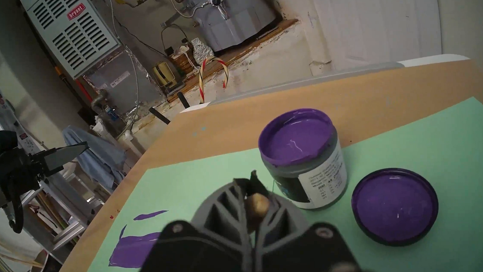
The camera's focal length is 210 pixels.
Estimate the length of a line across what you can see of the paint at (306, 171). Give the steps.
Real size ≈ 9.7 cm
Opposite edges: (290, 111), (316, 207)
Apparent size = √((316 - 290)² + (207 - 111)²) = 99 px
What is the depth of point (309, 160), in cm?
15.9
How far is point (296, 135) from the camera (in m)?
0.200
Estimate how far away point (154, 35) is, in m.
1.815
